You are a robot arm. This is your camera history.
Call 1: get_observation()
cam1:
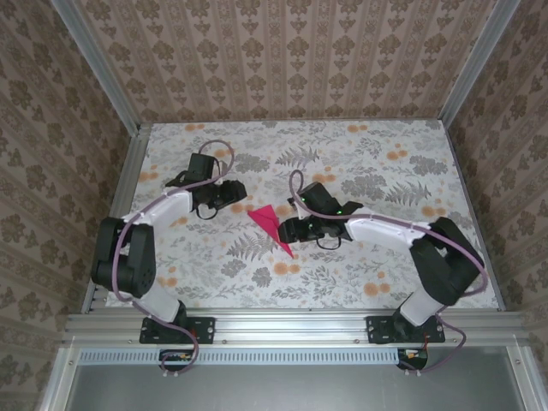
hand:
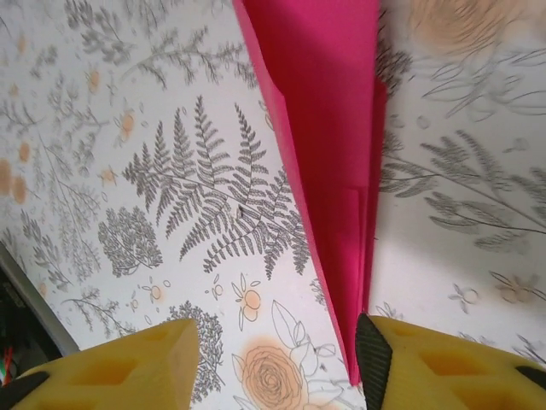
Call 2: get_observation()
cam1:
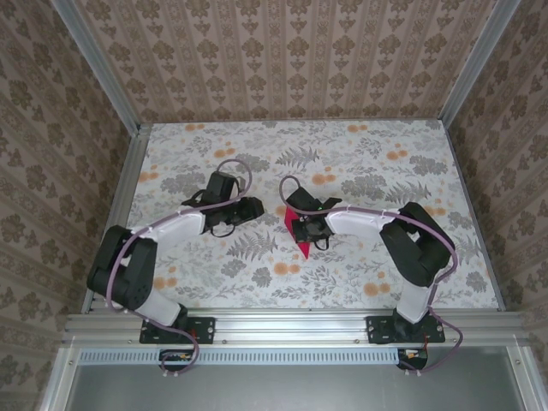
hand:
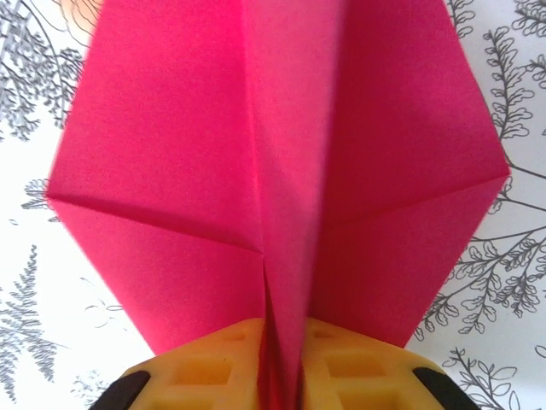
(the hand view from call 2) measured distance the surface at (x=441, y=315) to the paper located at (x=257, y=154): 2.6 inches
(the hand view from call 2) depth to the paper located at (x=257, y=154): 3.0 inches
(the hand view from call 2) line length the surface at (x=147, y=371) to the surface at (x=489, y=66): 4.0 inches
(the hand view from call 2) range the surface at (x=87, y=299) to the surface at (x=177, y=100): 2.9 inches
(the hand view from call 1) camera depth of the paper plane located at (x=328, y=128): 5.9 inches
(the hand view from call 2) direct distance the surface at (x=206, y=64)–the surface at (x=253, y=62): 0.5 inches
